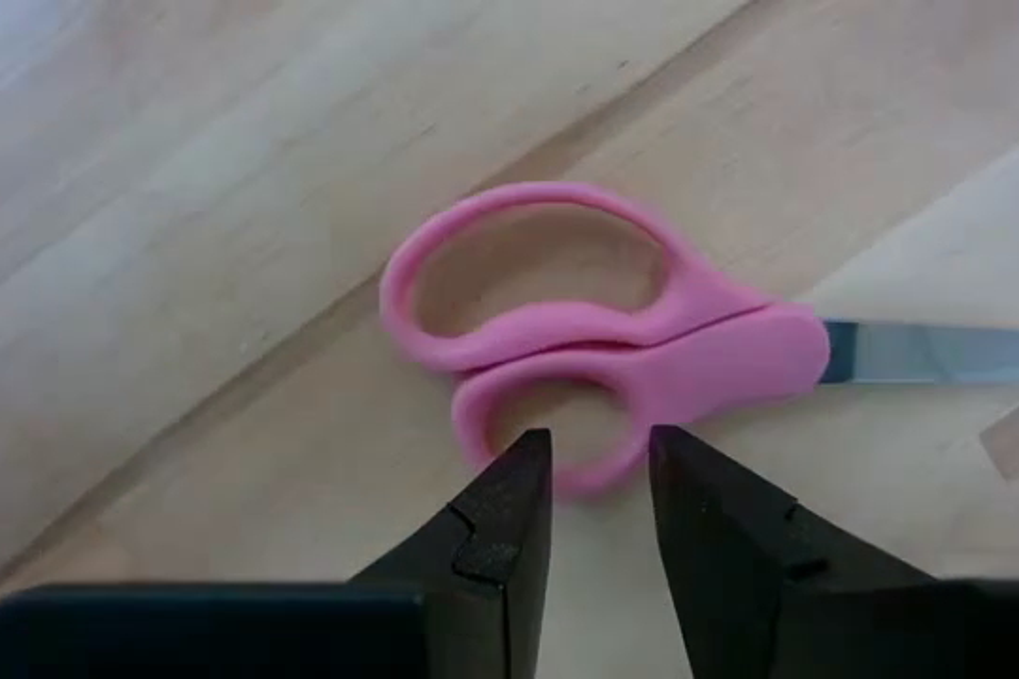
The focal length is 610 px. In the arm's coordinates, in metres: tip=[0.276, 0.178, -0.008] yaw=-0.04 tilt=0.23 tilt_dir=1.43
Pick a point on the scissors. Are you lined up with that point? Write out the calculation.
Scissors: at (636, 349)
Going straight down, the gripper lands at: (601, 445)
Error right in the picture ≈ 0.006 m
Error up in the picture ≈ 0.018 m
Picture right, in the arm's axes = (cos(yaw), sin(yaw)) = (cos(-0.04), sin(-0.04)) = (0.999, -0.040)
Picture up, in the arm's axes = (-sin(yaw), cos(yaw)) = (0.040, 0.999)
Move = error right × picture right + error up × picture up = 0.006 × (0.999, -0.040) + 0.018 × (0.040, 0.999) = (0.007, 0.018) m
Goal = tip + move = (0.276, 0.178) + (0.007, 0.018) = (0.283, 0.196) m
Length of the move = √(0.007² + 0.018²) = 0.019 m
Lined up (within 0.02 m)? 0.019 < 0.02, so yes
